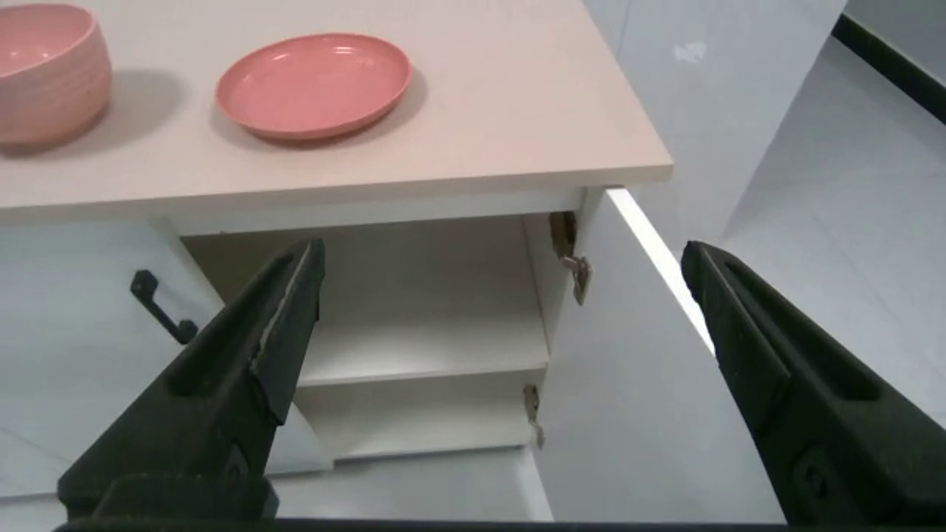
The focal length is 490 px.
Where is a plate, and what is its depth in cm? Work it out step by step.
Pixel: (315, 86)
Edge pixels: (216, 100), (410, 78)
Size in pixels = sqrt((410 - 216)**2 + (100 - 78)**2) = 195 px
Real size ~ 17.0 cm
Distance from the camera = focal length * real size / size in pixels = 490 * 17.0 / 195 = 42.7 cm
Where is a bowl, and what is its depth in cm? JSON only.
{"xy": [43, 74], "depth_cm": 36.4}
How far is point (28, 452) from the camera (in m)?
0.844
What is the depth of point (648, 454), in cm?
43.1
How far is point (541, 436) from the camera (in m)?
0.817
